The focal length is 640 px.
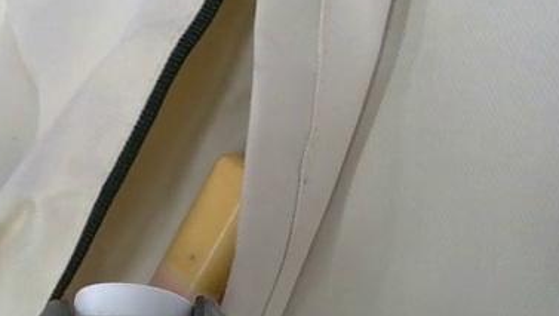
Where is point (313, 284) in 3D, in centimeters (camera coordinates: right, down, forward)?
(1.0, 3.9, 19.8)

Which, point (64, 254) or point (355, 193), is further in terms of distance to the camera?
point (355, 193)

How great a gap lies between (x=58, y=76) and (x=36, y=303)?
8.6 centimetres

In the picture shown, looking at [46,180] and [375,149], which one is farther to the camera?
[375,149]

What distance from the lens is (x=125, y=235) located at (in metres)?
0.222

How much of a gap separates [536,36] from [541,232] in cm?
5.2

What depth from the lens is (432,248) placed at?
0.185 m

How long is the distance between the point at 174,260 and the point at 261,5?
8.1 cm

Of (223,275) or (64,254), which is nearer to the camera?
(64,254)

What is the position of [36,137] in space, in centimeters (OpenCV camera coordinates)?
(-9.3, -0.8, 23.6)

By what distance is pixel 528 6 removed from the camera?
18.9cm

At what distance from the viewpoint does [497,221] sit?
179mm

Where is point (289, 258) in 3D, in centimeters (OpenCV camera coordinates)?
(0.3, 2.9, 18.7)

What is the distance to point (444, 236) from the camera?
0.185 meters

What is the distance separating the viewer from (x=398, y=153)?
19.7cm

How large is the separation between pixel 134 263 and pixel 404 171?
9.5cm

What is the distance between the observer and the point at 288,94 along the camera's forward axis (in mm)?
181

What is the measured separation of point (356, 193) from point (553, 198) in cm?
5.1

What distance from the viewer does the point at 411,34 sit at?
0.203 metres

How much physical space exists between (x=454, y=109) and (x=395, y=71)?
0.070 ft

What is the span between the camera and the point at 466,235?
18.2 cm
